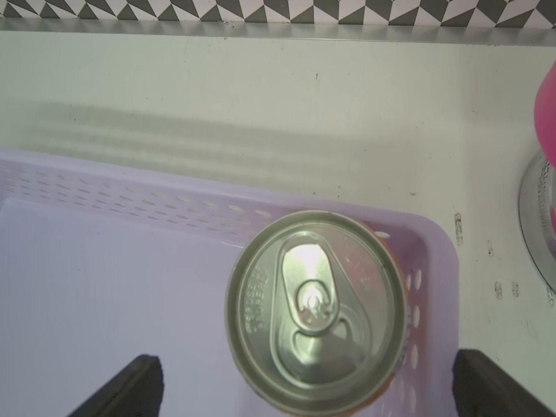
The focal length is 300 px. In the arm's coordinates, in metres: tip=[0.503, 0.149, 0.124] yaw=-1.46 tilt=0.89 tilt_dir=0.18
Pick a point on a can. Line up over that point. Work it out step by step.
Can: at (317, 310)
Where the gripper would land: (302, 365)
Gap right in the picture: about 0.005 m
Gap up in the picture: about 0.015 m
Picture right, in the arm's axes = (cos(yaw), sin(yaw)) = (cos(-1.46), sin(-1.46)) = (0.111, -0.994)
Picture up, in the arm's axes = (-sin(yaw), cos(yaw)) = (0.994, 0.111)
Move = gap right * picture right + gap up * picture up = 0.005 * (0.111, -0.994) + 0.015 * (0.994, 0.111) = (0.015, -0.003) m
New position = tip + move = (0.503, 0.149) + (0.015, -0.003) = (0.518, 0.146) m
Length of the move = sqrt(0.015^2 + (-0.003)^2) = 0.015 m
Already lined up (within 0.02 m)? 0.015 < 0.02, so yes
